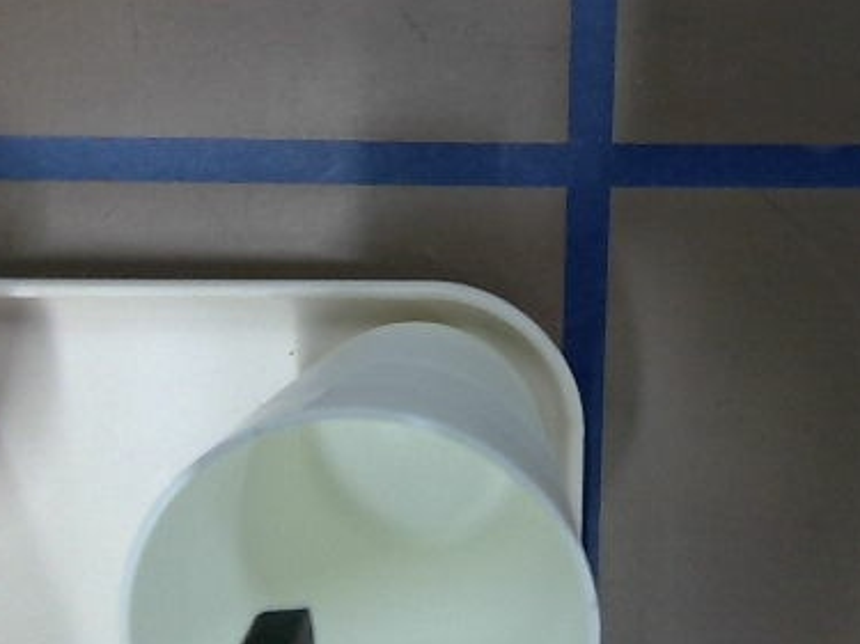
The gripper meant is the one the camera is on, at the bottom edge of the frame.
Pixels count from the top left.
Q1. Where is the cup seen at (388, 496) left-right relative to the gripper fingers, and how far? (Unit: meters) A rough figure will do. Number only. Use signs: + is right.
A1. -0.06

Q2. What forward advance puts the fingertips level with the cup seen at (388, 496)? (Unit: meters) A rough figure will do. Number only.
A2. 0.09

